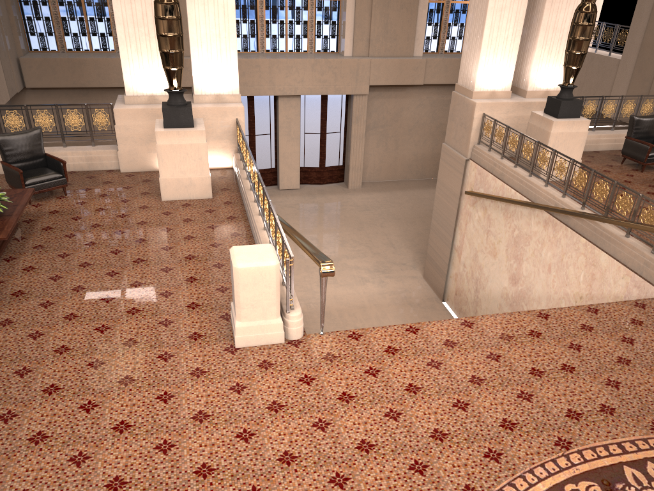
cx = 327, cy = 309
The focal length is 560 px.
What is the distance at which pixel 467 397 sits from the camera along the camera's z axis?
179 inches

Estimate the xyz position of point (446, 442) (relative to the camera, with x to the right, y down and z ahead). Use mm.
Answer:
(869, 966, 4104)

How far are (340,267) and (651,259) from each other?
7.31 metres

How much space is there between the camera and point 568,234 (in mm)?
7587

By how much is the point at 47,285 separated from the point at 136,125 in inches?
147

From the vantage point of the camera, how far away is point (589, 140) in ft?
35.0

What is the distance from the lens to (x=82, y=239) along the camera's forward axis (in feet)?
22.2

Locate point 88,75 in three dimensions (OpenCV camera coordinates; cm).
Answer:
(-593, -583, 1398)

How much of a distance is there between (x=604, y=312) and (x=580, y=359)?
986 millimetres

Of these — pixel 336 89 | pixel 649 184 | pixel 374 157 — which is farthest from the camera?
pixel 374 157

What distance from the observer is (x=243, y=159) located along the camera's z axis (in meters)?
8.38

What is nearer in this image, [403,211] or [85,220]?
[85,220]

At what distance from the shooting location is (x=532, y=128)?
9.20 metres

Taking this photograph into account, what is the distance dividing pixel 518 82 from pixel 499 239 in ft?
10.4

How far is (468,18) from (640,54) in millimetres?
5137

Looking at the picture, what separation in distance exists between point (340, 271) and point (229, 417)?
8612mm

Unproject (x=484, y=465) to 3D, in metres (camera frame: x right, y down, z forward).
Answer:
(1.10, 1.09, 3.93)

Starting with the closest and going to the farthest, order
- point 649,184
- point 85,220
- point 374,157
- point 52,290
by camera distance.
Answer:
point 52,290
point 85,220
point 649,184
point 374,157

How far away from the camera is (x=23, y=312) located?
537cm

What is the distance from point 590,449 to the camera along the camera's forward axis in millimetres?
4107

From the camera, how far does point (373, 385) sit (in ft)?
15.2

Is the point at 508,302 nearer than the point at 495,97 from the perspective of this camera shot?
Yes
